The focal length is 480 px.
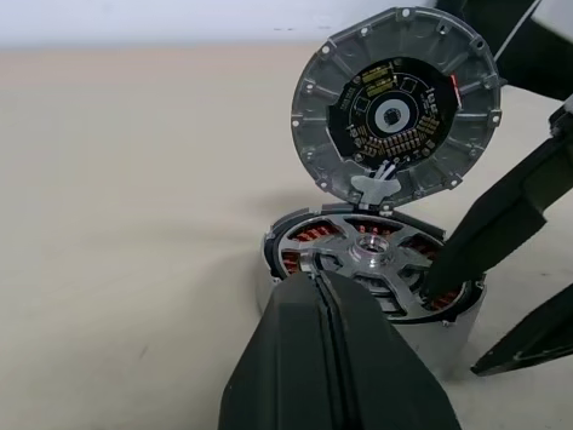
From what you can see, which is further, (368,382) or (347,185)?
(347,185)

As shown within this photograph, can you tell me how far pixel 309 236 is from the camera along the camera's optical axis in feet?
0.673

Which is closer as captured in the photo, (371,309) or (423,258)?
(371,309)

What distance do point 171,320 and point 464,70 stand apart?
150 millimetres

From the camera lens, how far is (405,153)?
0.211m

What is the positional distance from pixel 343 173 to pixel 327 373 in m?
0.158

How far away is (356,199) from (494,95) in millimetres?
70

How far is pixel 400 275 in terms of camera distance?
18.6 cm

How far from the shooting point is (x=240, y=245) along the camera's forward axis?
24.1 centimetres

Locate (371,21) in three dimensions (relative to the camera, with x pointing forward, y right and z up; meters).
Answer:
(0.180, 0.031, 0.071)

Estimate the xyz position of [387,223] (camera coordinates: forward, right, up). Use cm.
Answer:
(22.0, 4.5, -0.4)

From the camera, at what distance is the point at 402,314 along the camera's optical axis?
164mm

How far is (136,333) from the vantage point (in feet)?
0.581

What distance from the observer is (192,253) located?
23.0cm

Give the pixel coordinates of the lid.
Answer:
(395, 105)

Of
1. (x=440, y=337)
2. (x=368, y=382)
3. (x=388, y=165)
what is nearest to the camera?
(x=368, y=382)

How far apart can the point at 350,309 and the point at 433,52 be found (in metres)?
0.142

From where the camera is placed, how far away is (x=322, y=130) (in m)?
0.206
